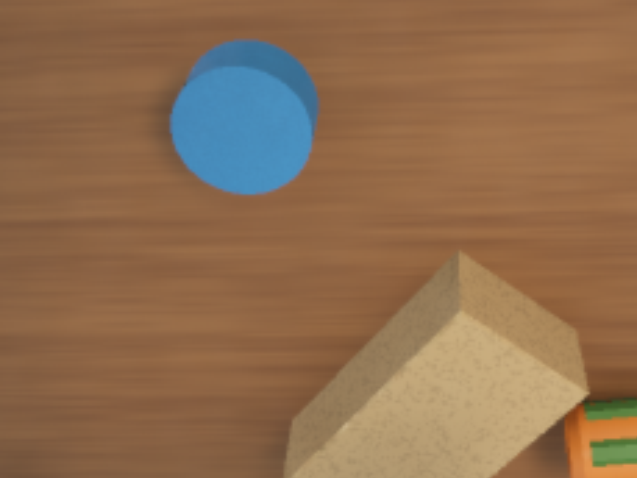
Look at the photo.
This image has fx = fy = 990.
What's the z-distance of the cap at (246, 118) from the camera?
About 21.0 centimetres
Determine the distance from the cap at (246, 118) to the box at (435, 404).
About 8.1 centimetres
If I'm looking through this camera, how far away is the surface at (107, 348)?
About 26.7 centimetres
What's the camera's distance to the surface at (574, 187)?
About 22.8 centimetres
From this vantage point, how far off is the box at (435, 404)?
About 23.3 centimetres
Say the depth of the surface at (410, 301).
About 24.8 centimetres
From where this photo was taken, how far away is the surface at (59, 251)?
About 25.2 centimetres
